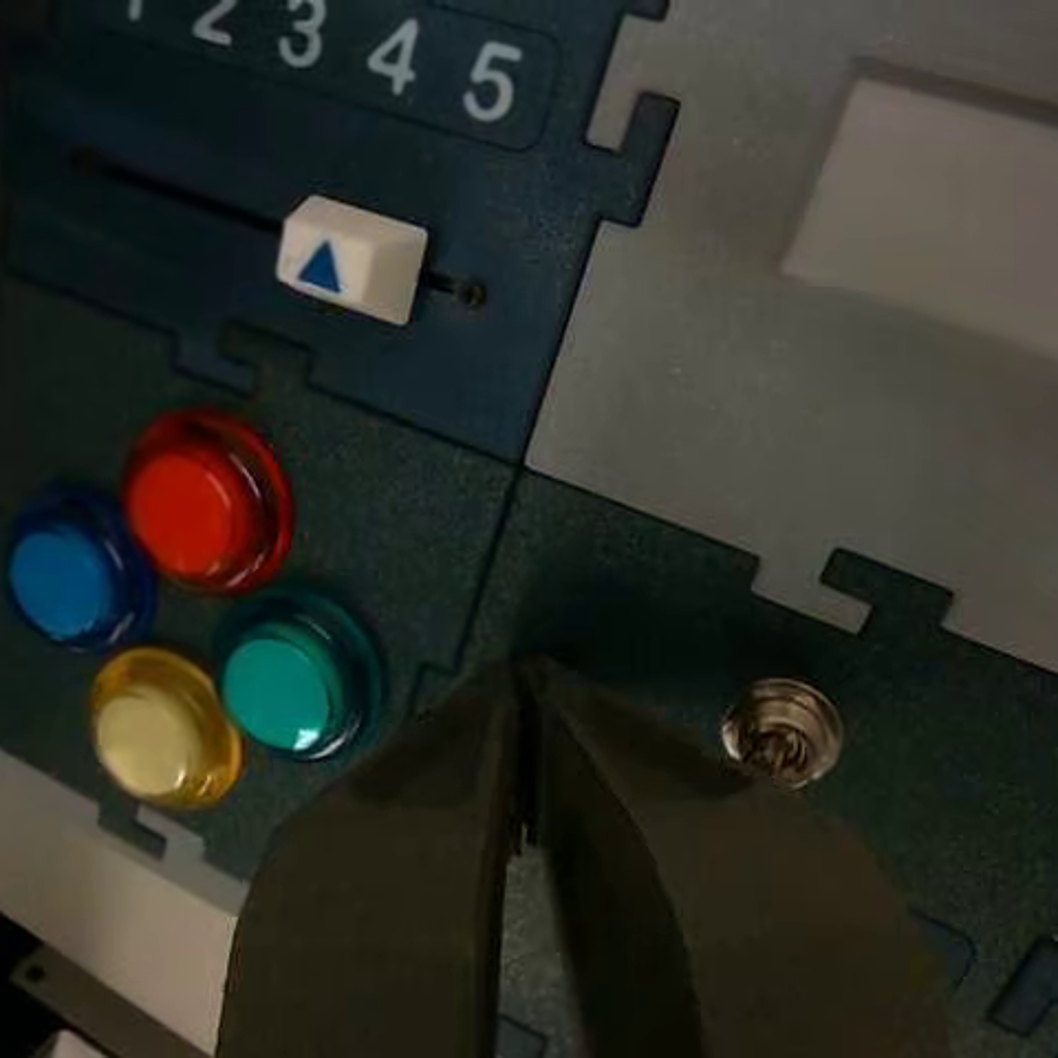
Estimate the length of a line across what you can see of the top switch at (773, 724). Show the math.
Real span ≈ 1.7 cm
Opposite edges: (730, 705), (839, 754)
Span in pixels = √((839 - 730)² + (754 - 705)²) = 120 px
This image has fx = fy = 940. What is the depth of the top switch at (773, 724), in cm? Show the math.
Depth = focal length × real span / span in pixels = 940 × 1.7 / 120 = 13.3 cm
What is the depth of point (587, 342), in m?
0.133
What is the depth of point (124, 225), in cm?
15.4
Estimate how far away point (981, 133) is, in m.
0.111
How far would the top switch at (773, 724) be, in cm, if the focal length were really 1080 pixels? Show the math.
Depth = focal length × real span / span in pixels = 1080 × 1.7 / 120 = 15.3 cm
